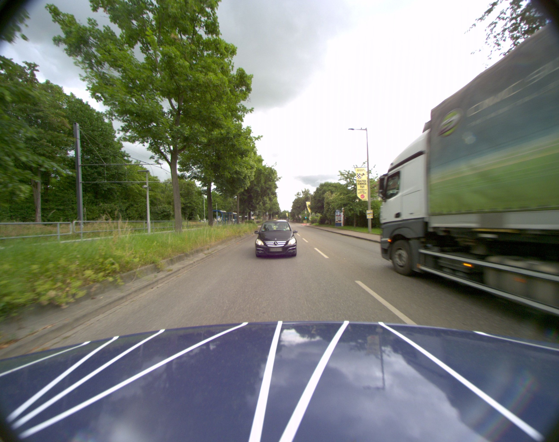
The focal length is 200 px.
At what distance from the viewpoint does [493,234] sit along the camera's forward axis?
301 centimetres

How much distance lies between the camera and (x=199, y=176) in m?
13.9

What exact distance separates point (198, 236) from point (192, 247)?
2.47 m

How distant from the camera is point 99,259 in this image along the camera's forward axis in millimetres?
4177

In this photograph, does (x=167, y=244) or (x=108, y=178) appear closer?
(x=167, y=244)

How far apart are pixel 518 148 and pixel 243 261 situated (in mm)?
7906

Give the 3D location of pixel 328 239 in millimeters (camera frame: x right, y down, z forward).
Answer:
(4193, 1375, 17170)

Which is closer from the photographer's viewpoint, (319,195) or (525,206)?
(525,206)

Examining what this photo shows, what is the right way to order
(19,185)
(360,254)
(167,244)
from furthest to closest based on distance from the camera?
1. (360,254)
2. (167,244)
3. (19,185)

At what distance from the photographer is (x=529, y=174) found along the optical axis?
2529 millimetres

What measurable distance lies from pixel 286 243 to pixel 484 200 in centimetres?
613

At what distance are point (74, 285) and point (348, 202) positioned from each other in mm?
27927

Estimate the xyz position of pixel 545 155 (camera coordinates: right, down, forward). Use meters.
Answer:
(3.22, -0.83, 2.39)

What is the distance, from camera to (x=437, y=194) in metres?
4.12

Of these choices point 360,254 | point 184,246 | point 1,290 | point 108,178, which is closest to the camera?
point 1,290

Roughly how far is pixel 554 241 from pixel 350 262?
17.7 ft

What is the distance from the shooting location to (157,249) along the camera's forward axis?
6.58m

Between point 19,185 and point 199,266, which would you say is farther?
point 199,266

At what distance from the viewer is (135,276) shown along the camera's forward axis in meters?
4.90

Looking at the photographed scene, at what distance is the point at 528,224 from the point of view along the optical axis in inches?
103

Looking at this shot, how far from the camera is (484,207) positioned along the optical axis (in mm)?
3122

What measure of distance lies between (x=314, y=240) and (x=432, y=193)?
11.4 metres

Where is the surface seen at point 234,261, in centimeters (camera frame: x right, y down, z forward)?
(-193, 162, 822)
